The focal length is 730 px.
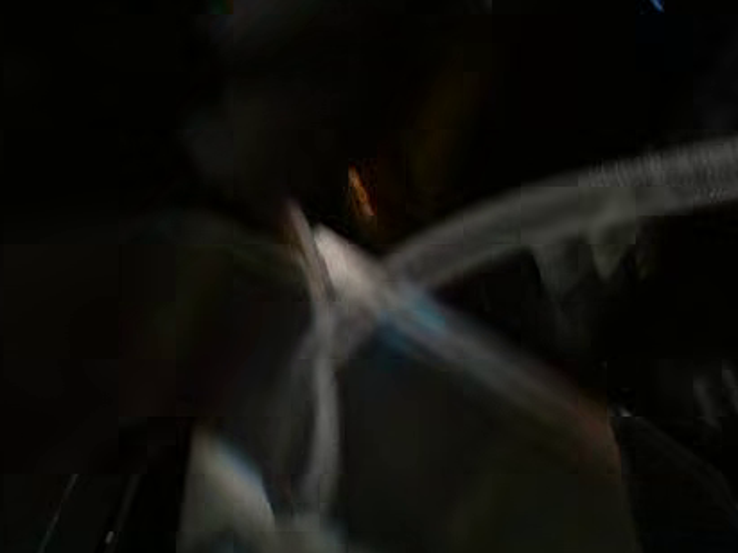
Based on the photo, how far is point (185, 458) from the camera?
98mm

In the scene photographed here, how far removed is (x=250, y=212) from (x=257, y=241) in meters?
0.020

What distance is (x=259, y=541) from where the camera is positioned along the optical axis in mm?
500

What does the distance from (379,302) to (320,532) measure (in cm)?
22.1

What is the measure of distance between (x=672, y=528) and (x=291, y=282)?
40.7cm

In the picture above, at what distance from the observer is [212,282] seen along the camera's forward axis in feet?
1.588

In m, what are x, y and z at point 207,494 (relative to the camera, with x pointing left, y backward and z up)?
(0.118, -0.513, -0.159)

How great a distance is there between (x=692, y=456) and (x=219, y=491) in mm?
475

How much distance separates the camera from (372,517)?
0.496m

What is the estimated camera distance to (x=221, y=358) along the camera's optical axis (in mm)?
503

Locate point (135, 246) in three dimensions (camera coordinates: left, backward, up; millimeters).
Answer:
(145, -443, 18)

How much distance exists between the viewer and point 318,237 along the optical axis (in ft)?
1.577

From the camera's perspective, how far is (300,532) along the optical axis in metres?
0.510

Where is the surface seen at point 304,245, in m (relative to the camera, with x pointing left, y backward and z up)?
(0.044, -0.482, 0.021)

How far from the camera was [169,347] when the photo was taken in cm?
49.6

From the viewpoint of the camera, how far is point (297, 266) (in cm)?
48.2

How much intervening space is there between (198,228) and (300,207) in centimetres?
7.0

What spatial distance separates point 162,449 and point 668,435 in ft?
0.211
